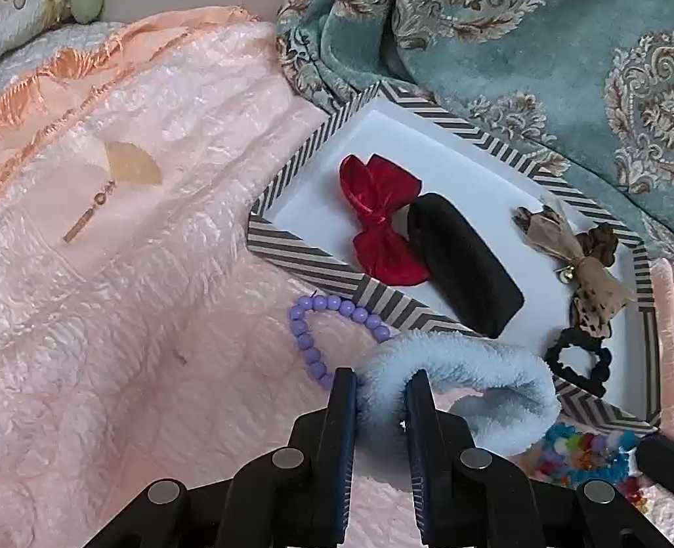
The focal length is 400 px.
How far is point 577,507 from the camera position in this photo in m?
0.057

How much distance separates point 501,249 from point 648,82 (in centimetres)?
30.8

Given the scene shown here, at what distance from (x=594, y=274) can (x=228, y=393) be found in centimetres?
29.9

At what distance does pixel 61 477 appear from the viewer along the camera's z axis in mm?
147

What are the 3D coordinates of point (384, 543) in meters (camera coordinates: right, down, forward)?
(0.021, 0.137, 0.172)

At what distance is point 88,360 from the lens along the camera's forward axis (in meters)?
0.170

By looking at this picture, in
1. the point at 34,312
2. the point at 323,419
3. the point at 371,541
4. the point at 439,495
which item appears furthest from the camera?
the point at 34,312

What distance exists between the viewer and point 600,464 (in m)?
0.213

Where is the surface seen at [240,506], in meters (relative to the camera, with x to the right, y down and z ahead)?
(-0.019, 0.043, 0.065)

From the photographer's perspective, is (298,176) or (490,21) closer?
(298,176)

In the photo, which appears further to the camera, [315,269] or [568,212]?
[568,212]

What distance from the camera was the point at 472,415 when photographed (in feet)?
0.399

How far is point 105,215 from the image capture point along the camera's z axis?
0.829 ft

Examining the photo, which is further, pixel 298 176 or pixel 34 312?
pixel 298 176

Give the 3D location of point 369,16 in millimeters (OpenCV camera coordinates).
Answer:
(28, -273, 366)

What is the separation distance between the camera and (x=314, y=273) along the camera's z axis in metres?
0.246

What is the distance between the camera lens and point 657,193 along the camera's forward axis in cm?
39.6

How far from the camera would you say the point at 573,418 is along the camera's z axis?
0.242m

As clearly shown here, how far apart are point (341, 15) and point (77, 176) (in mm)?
296

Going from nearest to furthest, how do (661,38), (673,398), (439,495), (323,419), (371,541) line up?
(439,495) < (323,419) < (371,541) < (673,398) < (661,38)

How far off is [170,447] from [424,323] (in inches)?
6.22

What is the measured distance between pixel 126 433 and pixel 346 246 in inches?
7.26

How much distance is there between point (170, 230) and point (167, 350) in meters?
0.069
